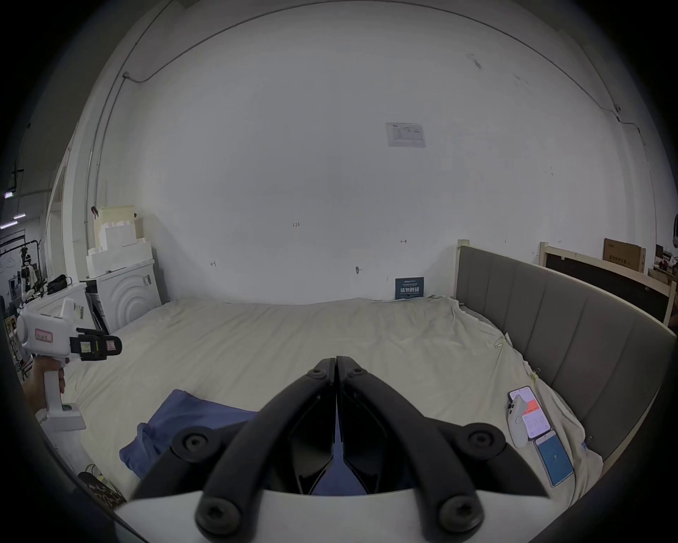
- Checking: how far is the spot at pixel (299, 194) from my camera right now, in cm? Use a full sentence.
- The depth of the spot at pixel (299, 194) is 108.5 centimetres.
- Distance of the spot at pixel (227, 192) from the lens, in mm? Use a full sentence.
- Looking through the camera, the spot at pixel (227, 192) is about 1108 millimetres away.
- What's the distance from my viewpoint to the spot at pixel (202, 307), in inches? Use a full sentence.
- The spot at pixel (202, 307) has a depth from the camera of 43.1 inches.
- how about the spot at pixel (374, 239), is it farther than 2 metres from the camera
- No
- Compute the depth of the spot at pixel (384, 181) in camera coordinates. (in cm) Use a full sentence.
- The distance between the lens and the spot at pixel (384, 181) is 103.4 centimetres.
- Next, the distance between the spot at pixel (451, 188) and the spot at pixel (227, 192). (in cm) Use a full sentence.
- distance from the spot at pixel (451, 188) to the spot at pixel (227, 192) is roughly 139.2 centimetres
